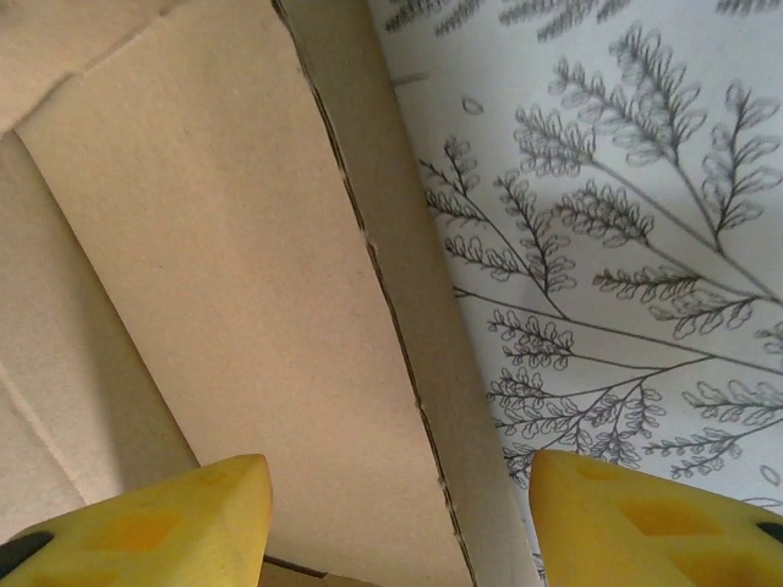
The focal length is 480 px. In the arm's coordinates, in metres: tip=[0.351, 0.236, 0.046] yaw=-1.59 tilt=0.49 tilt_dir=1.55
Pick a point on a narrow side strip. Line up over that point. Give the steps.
Narrow side strip: pixel (423, 305)
Where the gripper would land: (444, 410)
Offset right in the image ≈ -0.006 m
Offset up in the image ≈ 0.027 m
Image right, in the arm's axes = (cos(yaw), sin(yaw)) = (cos(-1.59), sin(-1.59)) = (-0.019, -1.000)
Image up, in the arm's axes = (-sin(yaw), cos(yaw)) = (1.000, -0.019)
Move = offset right · image right + offset up · image up = -0.006 · (-0.019, -1.000) + 0.027 · (1.000, -0.019) = (0.027, 0.005) m
New position = tip + move = (0.351, 0.236) + (0.027, 0.005) = (0.378, 0.241) m
Length of the move = √(0.027² + 0.005²) = 0.027 m
Lined up before moving (within 0.02 m)? 0.027 ≥ 0.02, so no
